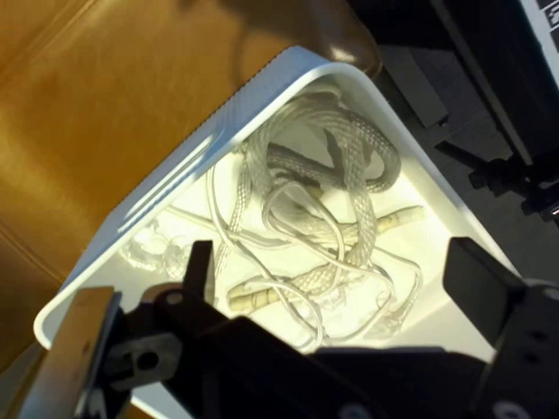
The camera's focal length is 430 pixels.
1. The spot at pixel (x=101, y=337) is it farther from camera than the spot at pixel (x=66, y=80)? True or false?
false
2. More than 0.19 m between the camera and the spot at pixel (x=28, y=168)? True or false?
true
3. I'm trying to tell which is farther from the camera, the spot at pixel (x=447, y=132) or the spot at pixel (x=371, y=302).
the spot at pixel (x=447, y=132)
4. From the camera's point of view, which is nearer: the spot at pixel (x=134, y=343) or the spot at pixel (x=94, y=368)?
the spot at pixel (x=94, y=368)
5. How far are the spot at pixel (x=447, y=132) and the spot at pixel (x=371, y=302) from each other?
0.854 m
